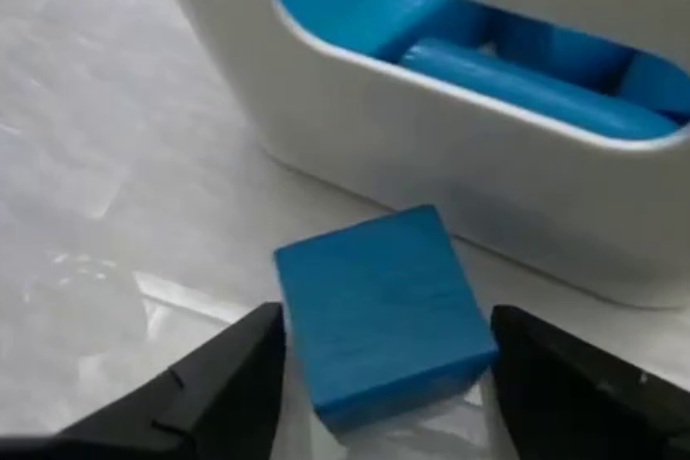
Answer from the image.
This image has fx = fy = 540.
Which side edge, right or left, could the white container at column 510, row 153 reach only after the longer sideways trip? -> left
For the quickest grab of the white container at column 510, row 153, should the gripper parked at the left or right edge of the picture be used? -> right
